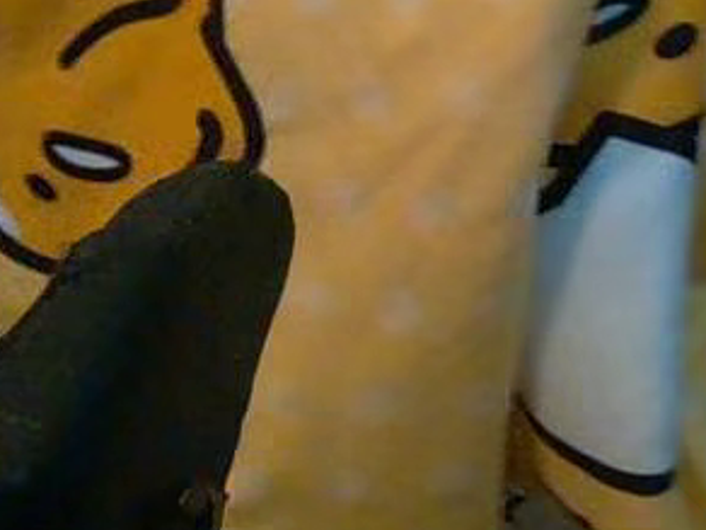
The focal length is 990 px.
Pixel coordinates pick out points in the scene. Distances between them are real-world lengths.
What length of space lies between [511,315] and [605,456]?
4.5 centimetres

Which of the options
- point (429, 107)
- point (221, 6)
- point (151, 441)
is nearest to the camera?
point (151, 441)

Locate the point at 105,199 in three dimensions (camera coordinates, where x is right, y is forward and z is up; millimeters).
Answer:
(-69, 295, 19)

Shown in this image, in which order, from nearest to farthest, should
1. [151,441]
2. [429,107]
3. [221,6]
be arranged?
[151,441] → [429,107] → [221,6]

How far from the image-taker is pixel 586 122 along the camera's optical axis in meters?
0.233

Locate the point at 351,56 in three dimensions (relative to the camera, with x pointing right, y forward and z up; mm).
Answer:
(0, 240, 50)

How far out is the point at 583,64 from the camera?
22.8cm

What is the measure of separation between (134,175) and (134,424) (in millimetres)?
221

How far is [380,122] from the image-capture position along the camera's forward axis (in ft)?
0.775

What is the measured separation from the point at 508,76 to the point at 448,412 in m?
0.085

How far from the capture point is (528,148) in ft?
0.731

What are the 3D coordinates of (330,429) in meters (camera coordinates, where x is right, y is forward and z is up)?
(-0.005, 0.258, -0.041)

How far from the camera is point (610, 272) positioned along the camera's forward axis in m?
0.235

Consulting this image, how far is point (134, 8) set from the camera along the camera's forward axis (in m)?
0.276

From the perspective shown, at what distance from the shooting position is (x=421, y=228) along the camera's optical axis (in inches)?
9.21

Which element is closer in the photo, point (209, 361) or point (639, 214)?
point (209, 361)

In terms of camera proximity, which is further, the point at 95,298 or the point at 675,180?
the point at 675,180

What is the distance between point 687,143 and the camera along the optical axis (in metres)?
0.230

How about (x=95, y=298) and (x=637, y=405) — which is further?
(x=637, y=405)

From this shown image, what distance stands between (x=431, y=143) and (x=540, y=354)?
0.197 feet

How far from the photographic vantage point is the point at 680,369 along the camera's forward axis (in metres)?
0.240

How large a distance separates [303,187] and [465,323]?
0.052 m

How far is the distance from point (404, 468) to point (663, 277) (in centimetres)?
8.1
